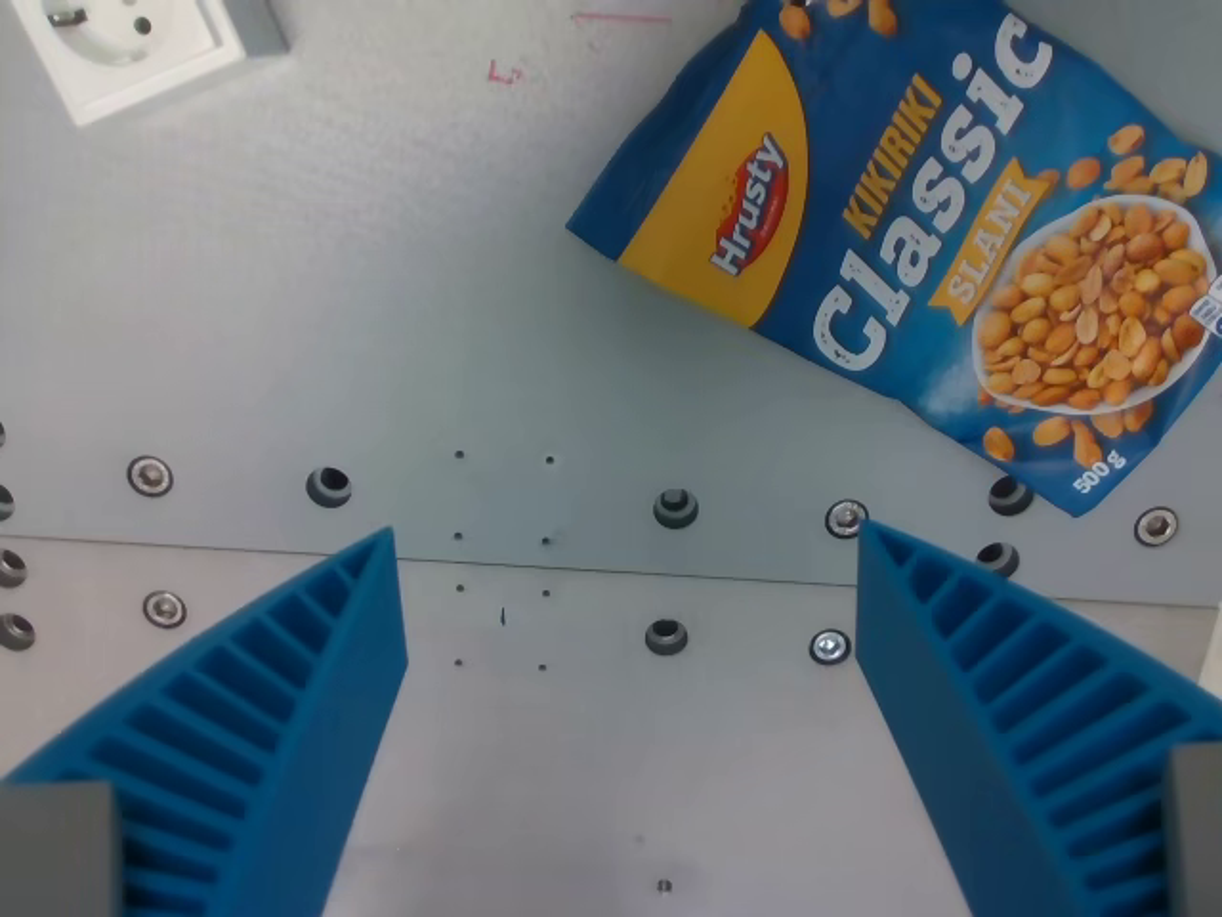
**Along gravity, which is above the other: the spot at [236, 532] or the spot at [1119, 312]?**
the spot at [1119, 312]

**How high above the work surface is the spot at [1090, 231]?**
34 mm

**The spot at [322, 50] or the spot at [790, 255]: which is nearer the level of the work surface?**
the spot at [322, 50]

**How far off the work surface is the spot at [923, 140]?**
34 mm

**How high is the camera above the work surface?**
423 mm

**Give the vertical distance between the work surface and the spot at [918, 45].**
35 mm

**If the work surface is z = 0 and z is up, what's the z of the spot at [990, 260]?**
34 mm

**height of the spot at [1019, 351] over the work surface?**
29 mm

